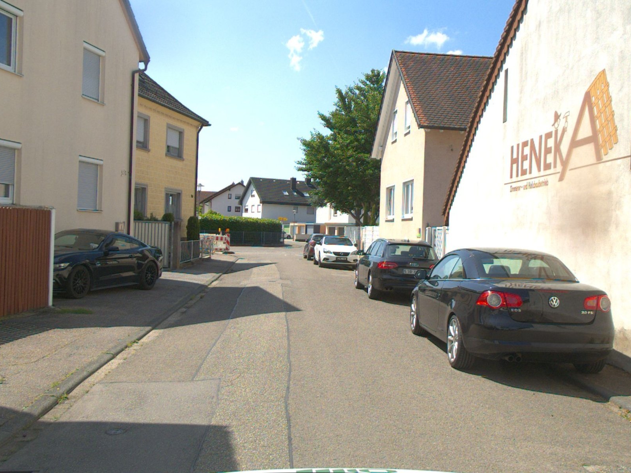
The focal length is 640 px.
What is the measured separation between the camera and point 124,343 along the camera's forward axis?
8.63 metres

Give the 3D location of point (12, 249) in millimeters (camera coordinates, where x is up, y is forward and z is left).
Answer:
(-201, 10020, 4785)

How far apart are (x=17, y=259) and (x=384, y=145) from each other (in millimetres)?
20958

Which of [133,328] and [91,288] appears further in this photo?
[91,288]

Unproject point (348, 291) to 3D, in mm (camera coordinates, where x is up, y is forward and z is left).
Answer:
(-1399, 17174, -899)

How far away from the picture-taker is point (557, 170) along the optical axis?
10.00 meters

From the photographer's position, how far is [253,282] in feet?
63.2

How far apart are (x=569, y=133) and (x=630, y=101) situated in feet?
5.69

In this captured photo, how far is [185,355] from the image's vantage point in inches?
316

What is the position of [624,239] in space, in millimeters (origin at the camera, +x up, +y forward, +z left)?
(-39, 7929, -3832)

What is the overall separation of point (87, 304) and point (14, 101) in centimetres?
531

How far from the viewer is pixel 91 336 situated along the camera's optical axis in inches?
352

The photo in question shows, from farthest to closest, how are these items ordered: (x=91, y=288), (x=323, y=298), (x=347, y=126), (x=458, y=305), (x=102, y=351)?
(x=347, y=126)
(x=323, y=298)
(x=91, y=288)
(x=102, y=351)
(x=458, y=305)

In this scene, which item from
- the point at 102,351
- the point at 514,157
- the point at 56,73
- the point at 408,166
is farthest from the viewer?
the point at 408,166

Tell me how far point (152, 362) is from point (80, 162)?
1086 centimetres

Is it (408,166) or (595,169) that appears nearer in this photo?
(595,169)

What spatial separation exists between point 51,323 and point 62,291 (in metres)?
2.77

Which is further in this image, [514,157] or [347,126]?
[347,126]

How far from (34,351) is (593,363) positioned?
6.73 meters

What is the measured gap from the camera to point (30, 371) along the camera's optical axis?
670 cm

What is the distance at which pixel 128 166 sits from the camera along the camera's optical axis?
19233 mm

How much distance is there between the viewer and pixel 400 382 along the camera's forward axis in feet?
21.9

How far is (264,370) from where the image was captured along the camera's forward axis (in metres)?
7.05
